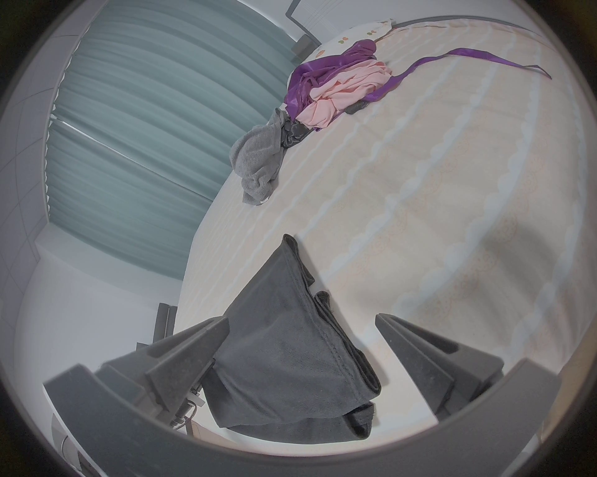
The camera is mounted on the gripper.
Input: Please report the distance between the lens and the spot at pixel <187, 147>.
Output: 45.8 in
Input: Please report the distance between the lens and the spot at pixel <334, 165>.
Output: 9.4 in
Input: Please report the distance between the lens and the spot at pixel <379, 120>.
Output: 7.9 in
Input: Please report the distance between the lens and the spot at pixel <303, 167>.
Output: 12.2 in
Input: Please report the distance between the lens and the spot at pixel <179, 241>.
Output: 70.8 in
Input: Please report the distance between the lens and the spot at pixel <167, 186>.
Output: 52.1 in
